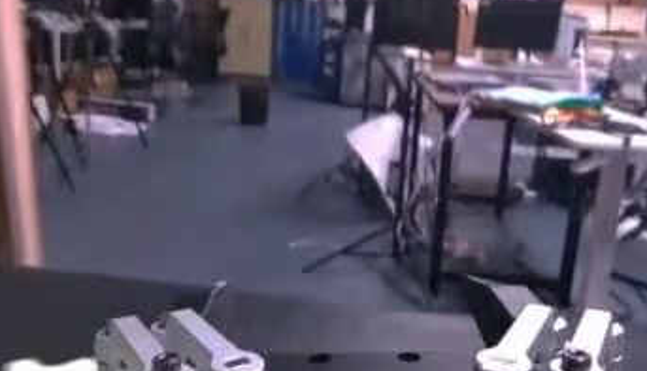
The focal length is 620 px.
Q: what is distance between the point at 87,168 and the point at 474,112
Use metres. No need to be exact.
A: 2.6
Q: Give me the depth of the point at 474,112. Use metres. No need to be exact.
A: 2.1
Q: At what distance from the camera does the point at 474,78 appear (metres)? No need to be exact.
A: 2.8
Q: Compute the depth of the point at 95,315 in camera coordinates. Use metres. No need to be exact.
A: 0.5
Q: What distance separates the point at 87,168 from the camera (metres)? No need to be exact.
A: 3.8
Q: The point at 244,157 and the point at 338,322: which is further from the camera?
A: point at 244,157
